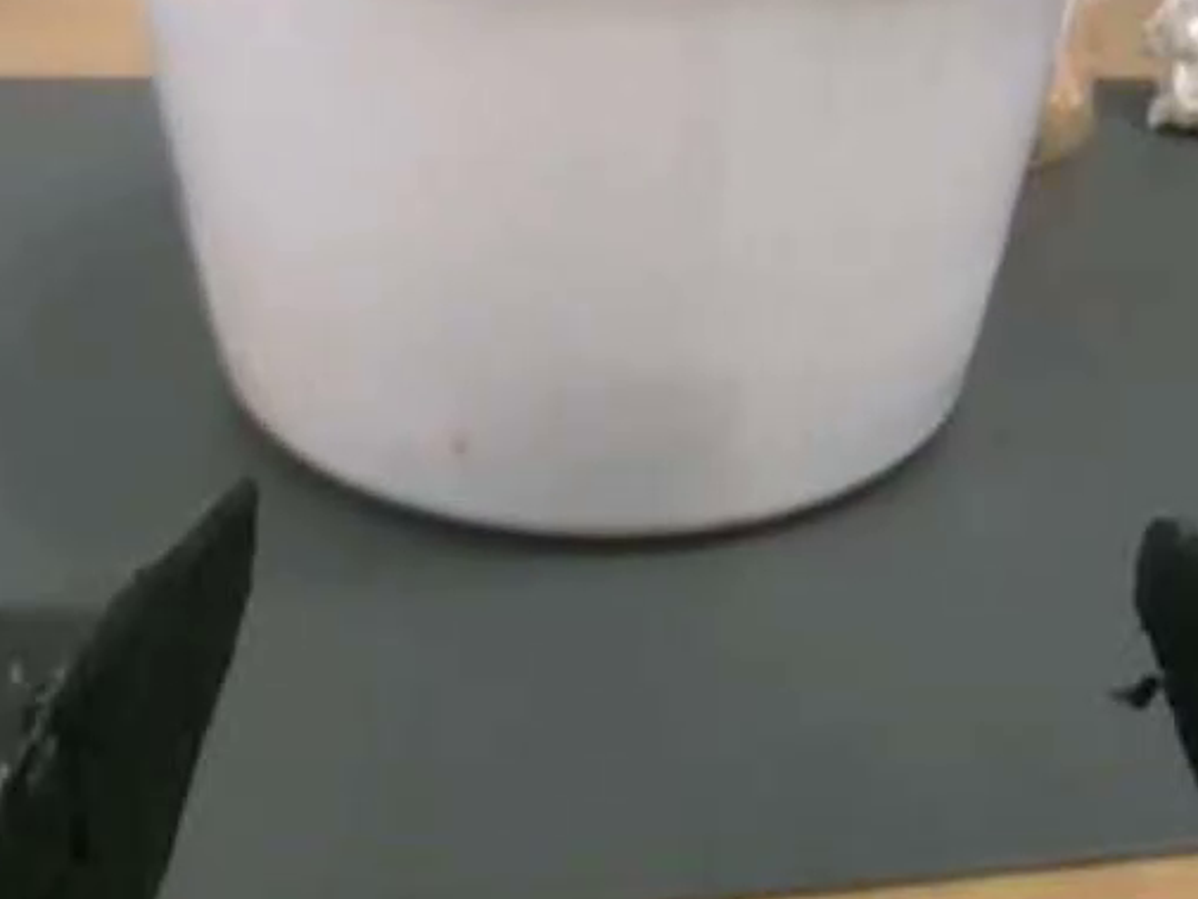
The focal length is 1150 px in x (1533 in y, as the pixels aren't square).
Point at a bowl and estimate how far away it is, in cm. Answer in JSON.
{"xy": [606, 150], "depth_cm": 18.3}
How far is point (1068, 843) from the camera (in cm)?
17.4
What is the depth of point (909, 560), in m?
0.229
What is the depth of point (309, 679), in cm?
19.4
